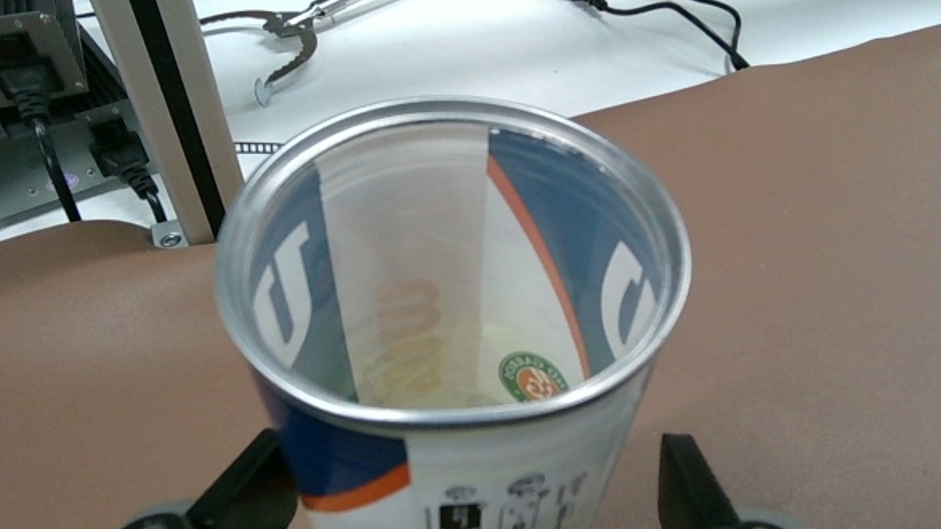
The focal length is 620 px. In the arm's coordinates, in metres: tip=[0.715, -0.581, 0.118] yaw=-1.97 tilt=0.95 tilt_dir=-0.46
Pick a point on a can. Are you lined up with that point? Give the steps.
Can: at (481, 516)
Going straight down, the gripper lands: below the image
Gap right in the image ≈ 0.000 m
Gap up in the image ≈ -0.037 m, ignoring height (the point only appears above the landing spot because of the viewpoint)
Image right, in the arm's axes = (cos(yaw), sin(yaw)) = (cos(-1.97), sin(-1.97)) = (-0.389, -0.921)
Image up, in the arm's axes = (-sin(yaw), cos(yaw)) = (0.921, -0.389)
Move = gap right × image right + gap up × image up = 0.000 × (-0.389, -0.921) + (-0.037) × (0.921, -0.389) = (-0.034, 0.014) m
New position = tip + move = (0.715, -0.581) + (-0.034, 0.014) = (0.681, -0.567) m
Distance to move = √((-0.034)² + 0.014²) = 0.037 m
Lined up (within 0.02 m)? 0.037 ≥ 0.02, so no
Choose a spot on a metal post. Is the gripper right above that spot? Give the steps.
Metal post: at (135, 37)
Going straight down, the gripper lands: below the image
Gap right in the image ≈ -0.161 m
Gap up in the image ≈ 0.186 m
Image right, in the arm's axes = (cos(yaw), sin(yaw)) = (cos(-1.97), sin(-1.97)) = (-0.389, -0.921)
Image up, in the arm's axes = (-sin(yaw), cos(yaw)) = (0.921, -0.389)
Move = gap right × image right + gap up × image up = -0.161 × (-0.389, -0.921) + 0.186 × (0.921, -0.389) = (0.234, 0.076) m
New position = tip + move = (0.715, -0.581) + (0.234, 0.076) = (0.949, -0.505) m
Distance to move = √(0.234² + 0.076²) = 0.246 m
Lined up (within 0.02 m)? 0.246 ≥ 0.02, so no
